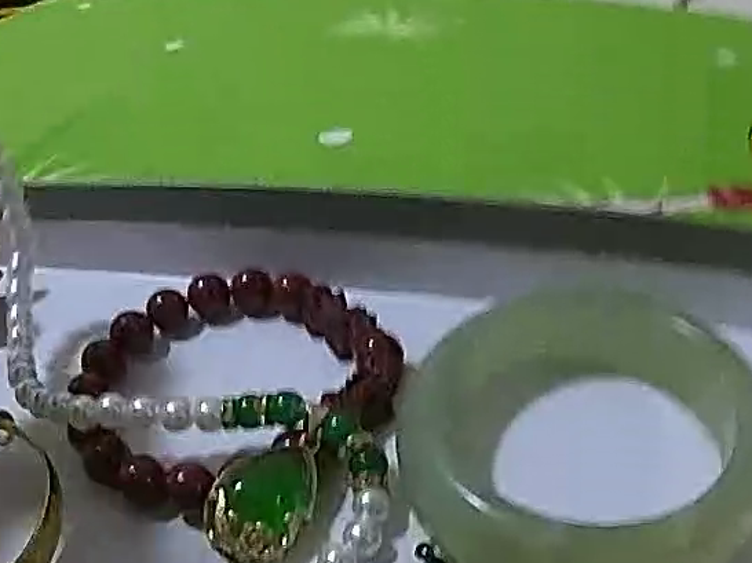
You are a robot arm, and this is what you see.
Prompt: Which vertical line of a 3x3 composition grid lies closer to the green pendant: left or right?
Response: Left

Prompt: If the green pendant slid sideways at a constant speed, which way, right or left, would get it out of the photo sooner?
Response: Left

